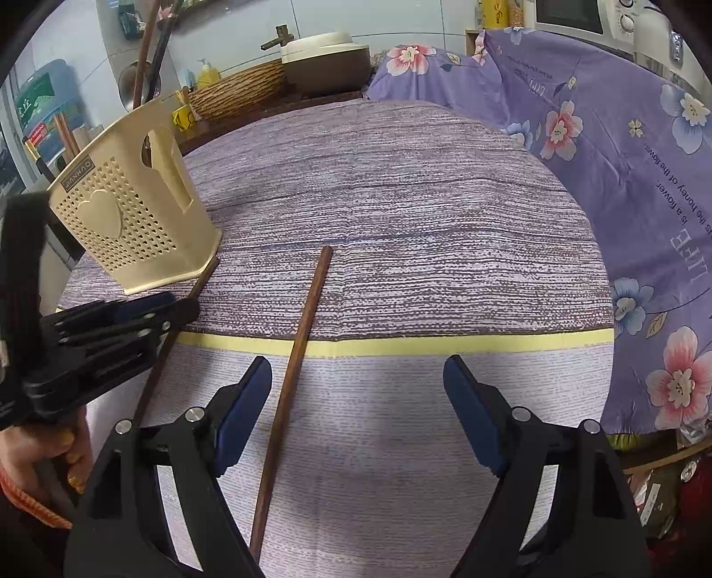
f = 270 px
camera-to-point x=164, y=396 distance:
14.6 cm.
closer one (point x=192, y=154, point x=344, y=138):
Point x=344, y=138.
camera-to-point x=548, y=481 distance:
8.5 cm.
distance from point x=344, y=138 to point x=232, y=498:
40.6 cm.
